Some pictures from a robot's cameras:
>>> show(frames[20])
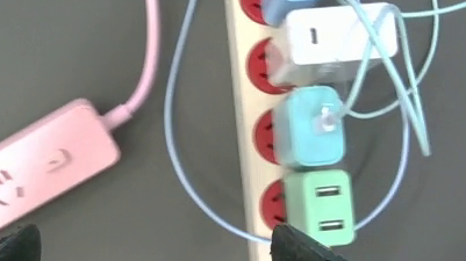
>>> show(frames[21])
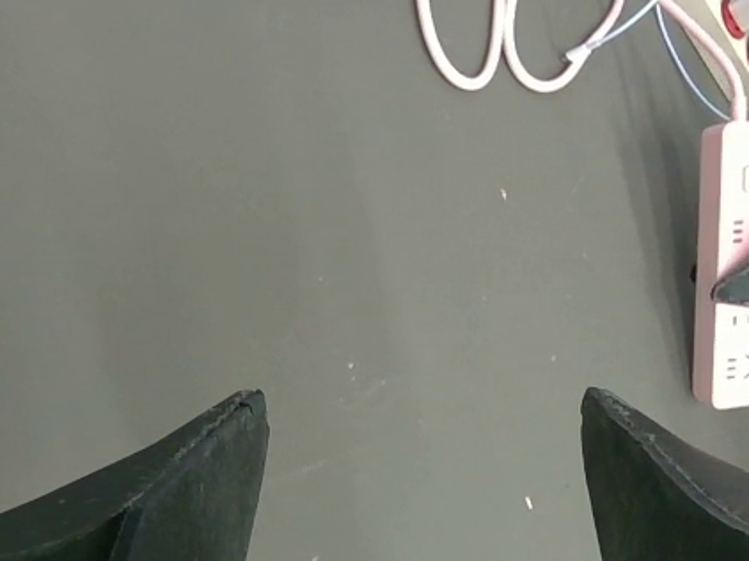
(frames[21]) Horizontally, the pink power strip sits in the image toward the right.
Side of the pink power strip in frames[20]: left.
